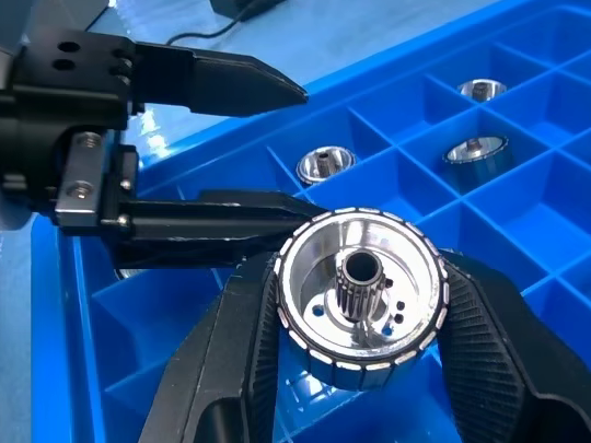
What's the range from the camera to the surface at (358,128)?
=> 23.1 cm
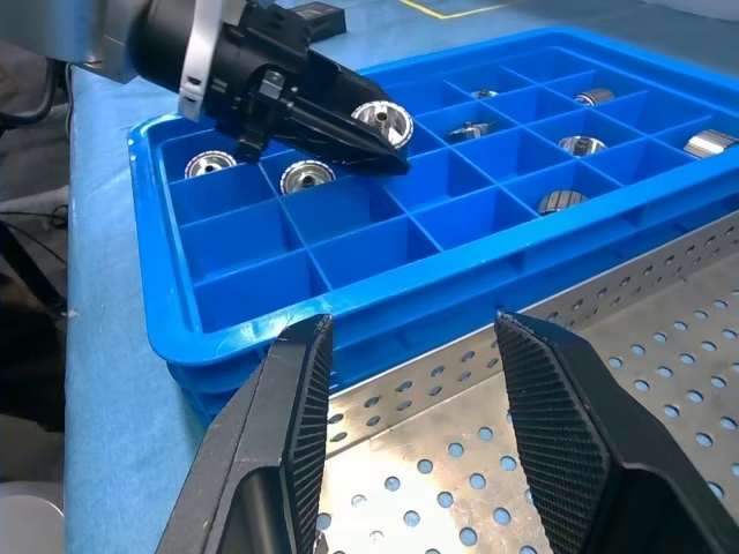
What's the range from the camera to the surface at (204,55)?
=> 19.0 cm
